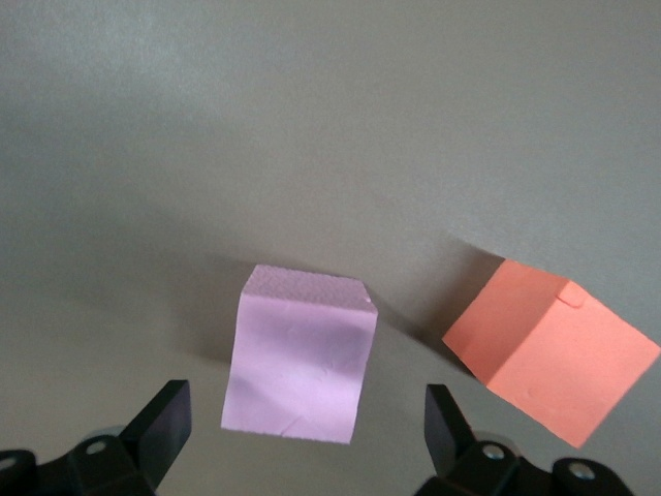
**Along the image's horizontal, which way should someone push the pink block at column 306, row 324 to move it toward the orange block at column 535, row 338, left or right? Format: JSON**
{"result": "right"}

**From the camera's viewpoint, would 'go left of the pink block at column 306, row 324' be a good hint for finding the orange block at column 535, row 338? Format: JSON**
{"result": "no"}

